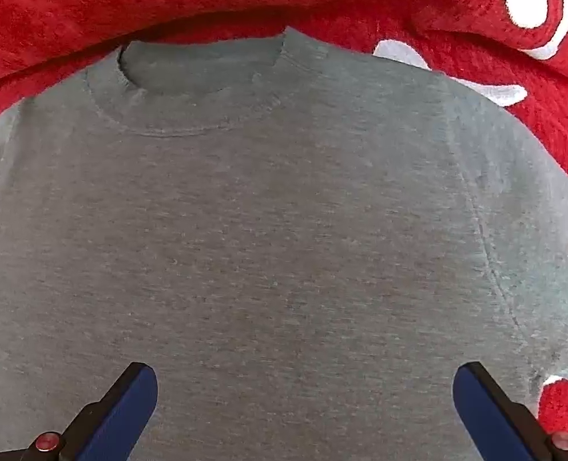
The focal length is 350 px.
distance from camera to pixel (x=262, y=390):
15.6 cm
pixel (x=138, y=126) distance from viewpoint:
20.1 cm
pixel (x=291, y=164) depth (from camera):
18.9 cm
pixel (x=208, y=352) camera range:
16.2 cm
